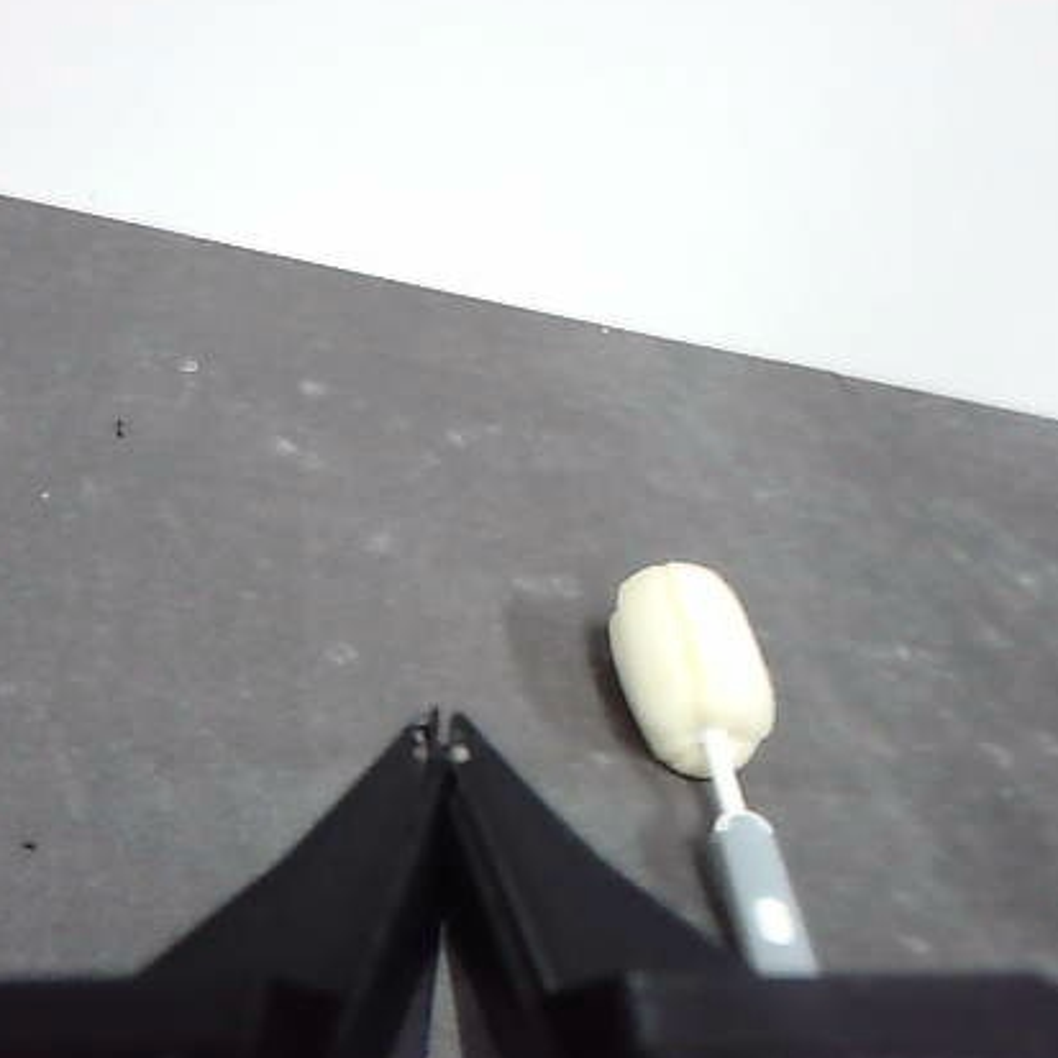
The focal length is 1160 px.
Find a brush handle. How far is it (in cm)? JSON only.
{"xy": [754, 877], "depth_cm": 36.7}
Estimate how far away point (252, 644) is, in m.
0.423
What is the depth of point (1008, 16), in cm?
75.4
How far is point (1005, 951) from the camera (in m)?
0.396
